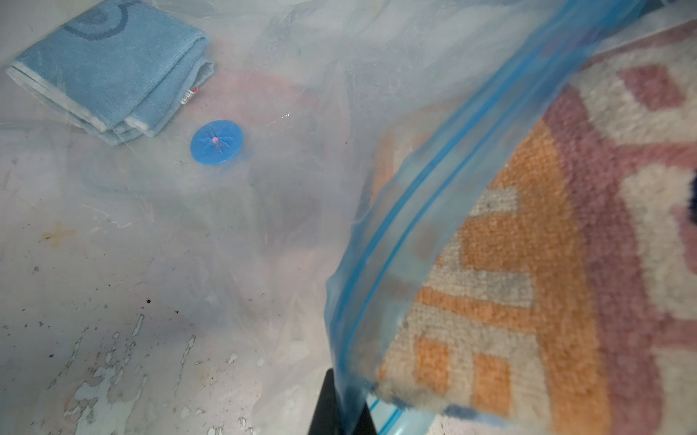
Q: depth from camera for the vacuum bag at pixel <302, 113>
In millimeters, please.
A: Roughly 285mm.
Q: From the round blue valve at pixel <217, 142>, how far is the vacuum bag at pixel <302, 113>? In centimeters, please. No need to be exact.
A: Roughly 10cm.
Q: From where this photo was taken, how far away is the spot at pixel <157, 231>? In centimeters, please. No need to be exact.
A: Roughly 22cm.
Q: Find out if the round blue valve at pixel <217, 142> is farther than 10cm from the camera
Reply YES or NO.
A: YES.
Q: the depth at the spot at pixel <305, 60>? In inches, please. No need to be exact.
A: Roughly 12in.
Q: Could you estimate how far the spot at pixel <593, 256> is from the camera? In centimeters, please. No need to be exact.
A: Roughly 6cm.
